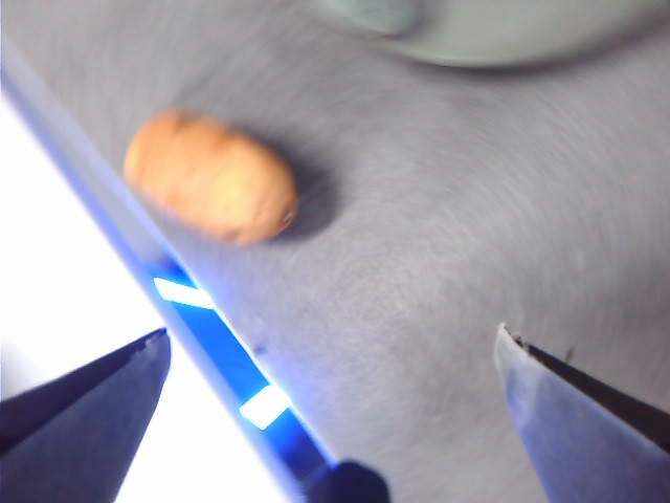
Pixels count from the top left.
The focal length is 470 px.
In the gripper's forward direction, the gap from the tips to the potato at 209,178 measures 4.3 in.
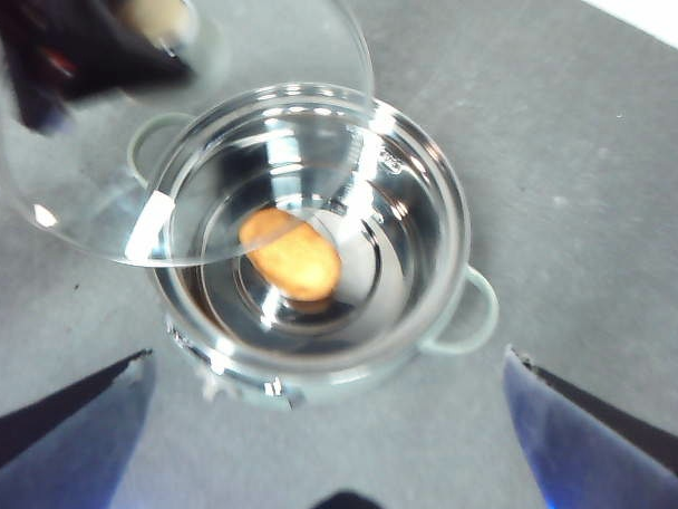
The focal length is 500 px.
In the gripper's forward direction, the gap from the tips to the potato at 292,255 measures 9.8 in.
